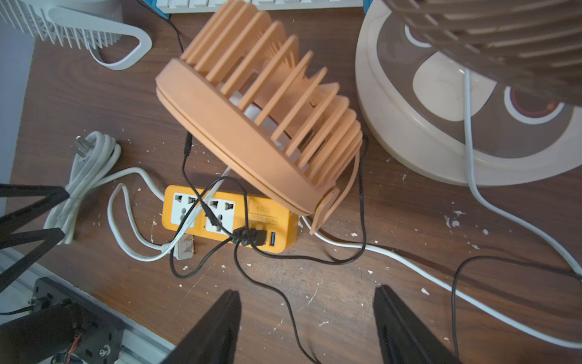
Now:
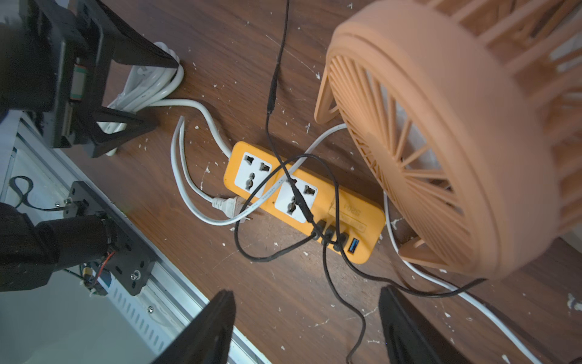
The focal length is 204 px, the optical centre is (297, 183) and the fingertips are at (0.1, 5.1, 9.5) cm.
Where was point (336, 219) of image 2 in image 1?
[246, 220]
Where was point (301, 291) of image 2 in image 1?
[254, 301]
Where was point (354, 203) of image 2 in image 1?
[262, 203]
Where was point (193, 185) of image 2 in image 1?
[144, 240]
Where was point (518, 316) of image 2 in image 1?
[419, 250]
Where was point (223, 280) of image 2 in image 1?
[187, 321]
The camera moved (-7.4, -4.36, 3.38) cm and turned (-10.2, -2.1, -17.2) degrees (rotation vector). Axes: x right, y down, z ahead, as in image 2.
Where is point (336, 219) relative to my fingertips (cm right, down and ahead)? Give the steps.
Match in image 1: (246, 220)
Lens distortion: small
With the camera's turn undone = (246, 220) rotated by (10.2, 2.1, 17.2) degrees = (251, 168)
Disparity in x = 251 - 336 = -85 px
Pixels from centre = 251 - 297 = -46 px
Depth = (focal length × move right - pixels from centre × move ahead) / disparity = (204 × (-7.4) - (-46) × 3.38) / (-85) = (-1509.6 - (-155.48)) / (-85) = -1354.12 / (-85) = 15.9 cm
Right of the camera = (x - centre x) × depth / focal length = (336 - 297) × 15.9 / 204 = 3.0 cm
Down from the camera = (y - centre y) × depth / focal length = (219 - 183) × 15.9 / 204 = 2.8 cm
From the fingertips = (right, down, depth) - fingertips = (3.0, 2.8, 15.9) - (0.1, 5.1, 9.5) = (2.9, -2.3, 6.4) cm
Is that point where the fingertips would close? no
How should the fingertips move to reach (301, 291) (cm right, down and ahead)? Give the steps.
Match in image 1: (254, 301)
Lens distortion: small
With the camera's turn undone = (254, 301) rotated by (10.2, 2.1, 17.2) degrees = (240, 241)
Disparity in x = 240 - 301 = -61 px
Pixels from centre = 240 - 297 = -57 px
Depth = (focal length × move right - pixels from centre × move ahead) / disparity = (204 × (-7.4) - (-57) × 3.38) / (-61) = (-1509.6 - (-192.66)) / (-61) = -1316.94 / (-61) = 21.6 cm
Right of the camera ≈ 0.4 cm
Down from the camera ≈ 10.6 cm
From the fingertips = (right, down, depth) - fingertips = (0.4, 10.6, 21.6) - (0.1, 5.1, 9.5) = (0.3, 5.5, 12.1) cm
Is that point where the fingertips would close? no
